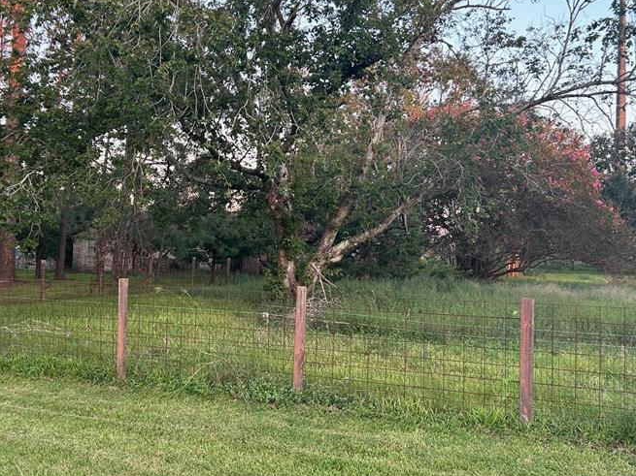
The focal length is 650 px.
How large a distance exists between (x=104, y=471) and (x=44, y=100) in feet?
26.1

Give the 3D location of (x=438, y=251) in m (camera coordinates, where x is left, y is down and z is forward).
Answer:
(-4.58, 0.53, 25.69)

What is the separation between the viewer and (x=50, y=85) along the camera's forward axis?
1029 cm

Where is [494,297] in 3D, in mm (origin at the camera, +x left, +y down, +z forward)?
(-4152, 1409, 15965)

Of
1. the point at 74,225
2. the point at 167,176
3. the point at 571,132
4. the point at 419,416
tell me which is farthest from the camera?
the point at 74,225

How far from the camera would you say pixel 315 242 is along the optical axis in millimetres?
21867

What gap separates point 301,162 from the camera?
11809mm

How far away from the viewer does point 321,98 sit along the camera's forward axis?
12116 millimetres

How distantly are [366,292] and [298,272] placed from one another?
6.05ft

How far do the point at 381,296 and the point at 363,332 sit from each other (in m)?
5.93

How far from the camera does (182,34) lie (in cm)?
964

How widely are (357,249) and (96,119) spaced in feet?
40.5

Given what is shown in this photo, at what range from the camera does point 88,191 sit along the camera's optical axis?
10.4 meters

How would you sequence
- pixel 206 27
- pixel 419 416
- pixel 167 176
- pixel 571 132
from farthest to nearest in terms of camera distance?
pixel 571 132
pixel 167 176
pixel 206 27
pixel 419 416

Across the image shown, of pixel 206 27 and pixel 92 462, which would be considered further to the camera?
pixel 206 27

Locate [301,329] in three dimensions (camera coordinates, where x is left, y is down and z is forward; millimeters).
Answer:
(169, 887, 6317)

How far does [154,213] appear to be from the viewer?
16066mm

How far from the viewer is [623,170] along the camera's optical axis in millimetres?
38630

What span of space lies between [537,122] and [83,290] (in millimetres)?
12862

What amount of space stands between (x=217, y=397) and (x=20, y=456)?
2186 mm

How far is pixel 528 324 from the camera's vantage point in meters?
5.61

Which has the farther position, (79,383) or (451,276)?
(451,276)

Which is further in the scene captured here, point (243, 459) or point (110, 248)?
point (110, 248)
